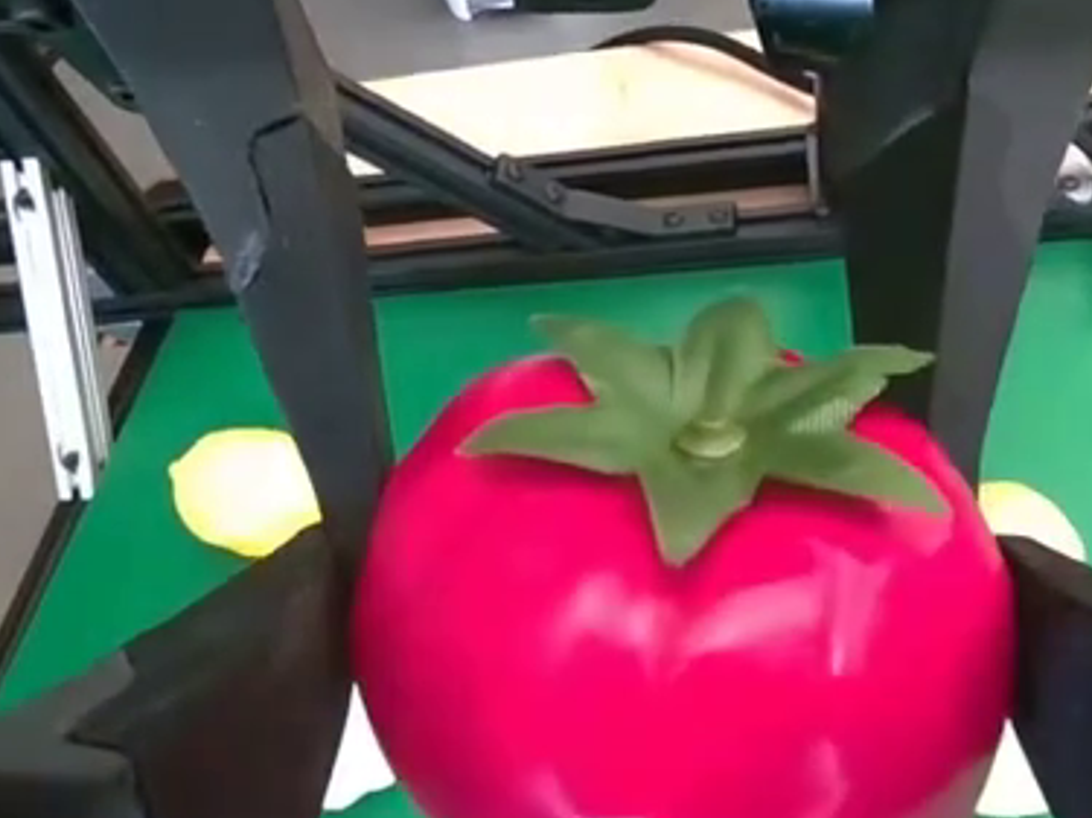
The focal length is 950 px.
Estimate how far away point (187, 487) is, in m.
0.347
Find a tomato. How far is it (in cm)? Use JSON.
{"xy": [688, 737], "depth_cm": 7.9}
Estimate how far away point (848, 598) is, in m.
0.082
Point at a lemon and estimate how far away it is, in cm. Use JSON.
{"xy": [240, 475], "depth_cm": 34.2}
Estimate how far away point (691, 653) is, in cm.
8.0
